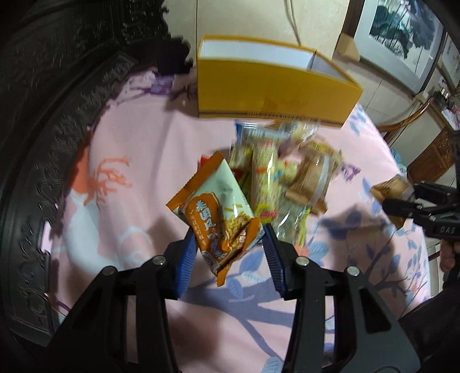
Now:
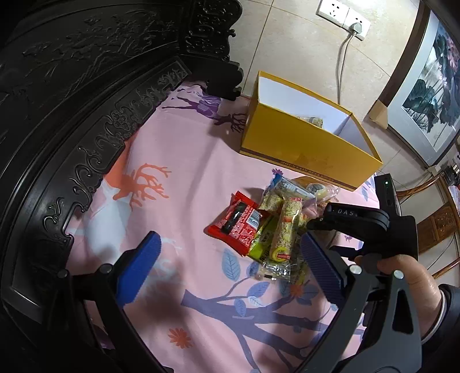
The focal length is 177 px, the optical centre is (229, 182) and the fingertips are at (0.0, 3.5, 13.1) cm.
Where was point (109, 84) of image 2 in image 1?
[52, 98]
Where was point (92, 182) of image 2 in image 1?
[54, 193]
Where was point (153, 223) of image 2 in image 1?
[117, 215]
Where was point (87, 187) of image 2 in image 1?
[51, 200]
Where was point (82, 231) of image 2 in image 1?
[65, 247]
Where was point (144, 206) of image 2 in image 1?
[107, 201]
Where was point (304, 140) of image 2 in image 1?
[263, 81]
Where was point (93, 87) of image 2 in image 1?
[37, 106]
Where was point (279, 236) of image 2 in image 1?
[257, 191]
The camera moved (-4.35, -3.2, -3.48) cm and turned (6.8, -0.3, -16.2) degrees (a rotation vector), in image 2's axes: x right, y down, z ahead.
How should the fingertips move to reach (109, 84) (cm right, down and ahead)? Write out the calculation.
Same point in image 1: (52, 98)
Lens distortion: too large to triangulate
Depth by eye ≈ 19.2 cm
Right of the camera ≈ -18.3 cm
Down from the camera ≈ -15.0 cm
Offset = (right, down, depth) − fingertips = (-18.3, -15.0, 19.2) − (0.0, 3.5, 13.1) = (-18.3, -18.5, 6.1) cm
Between the fingers? no
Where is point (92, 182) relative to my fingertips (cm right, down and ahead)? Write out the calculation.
Same point in image 1: (54, 193)
Lens distortion: too large to triangulate
Depth by eye ≈ 17.6 cm
Right of the camera ≈ -17.6 cm
Down from the camera ≈ -0.1 cm
Offset = (right, down, depth) − fingertips = (-17.6, -0.1, 17.6) − (0.0, 3.5, 13.1) = (-17.6, -3.6, 4.5) cm
Between the fingers? no
